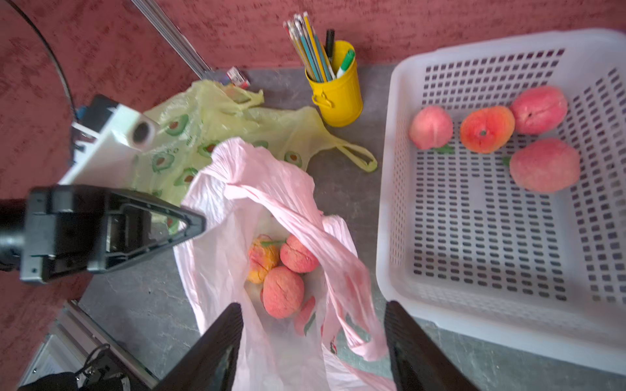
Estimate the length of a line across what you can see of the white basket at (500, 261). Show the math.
Physical size ≈ 35.7 cm
Edges: (501, 39), (501, 344)
Size in pixels = 344 − 39 = 305 px
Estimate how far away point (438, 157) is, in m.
0.380
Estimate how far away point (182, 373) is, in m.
0.060
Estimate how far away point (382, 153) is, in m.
0.422
